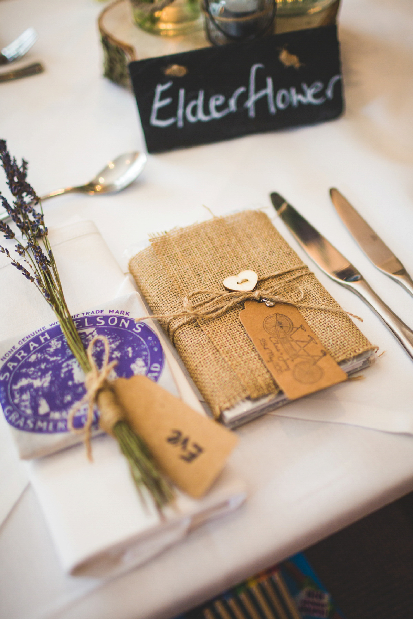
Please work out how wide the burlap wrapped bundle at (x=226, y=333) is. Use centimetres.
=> around 10.3 centimetres
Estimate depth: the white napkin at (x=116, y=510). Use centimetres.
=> around 21.9 centimetres
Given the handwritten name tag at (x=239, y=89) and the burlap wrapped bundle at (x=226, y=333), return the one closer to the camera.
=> the burlap wrapped bundle
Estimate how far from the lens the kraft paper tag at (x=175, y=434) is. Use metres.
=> around 0.229 metres
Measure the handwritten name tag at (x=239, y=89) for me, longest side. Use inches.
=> around 7.2 inches
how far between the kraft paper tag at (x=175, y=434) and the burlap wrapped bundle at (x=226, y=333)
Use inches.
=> around 2.9 inches
